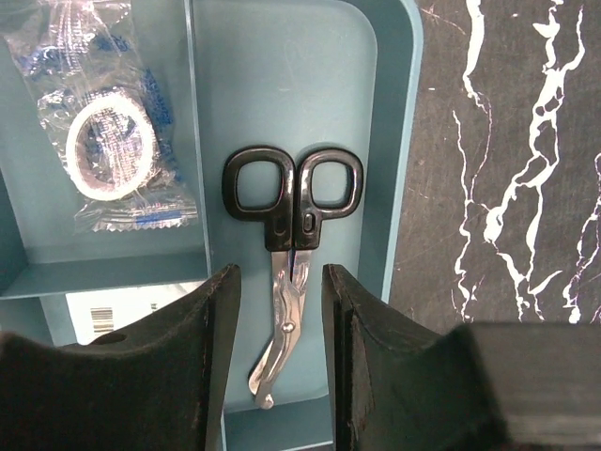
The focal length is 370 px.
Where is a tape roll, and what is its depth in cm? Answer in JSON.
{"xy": [119, 103], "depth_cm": 13.0}
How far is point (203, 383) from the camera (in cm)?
8.8
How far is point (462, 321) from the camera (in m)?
0.224
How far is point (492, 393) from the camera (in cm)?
3.3
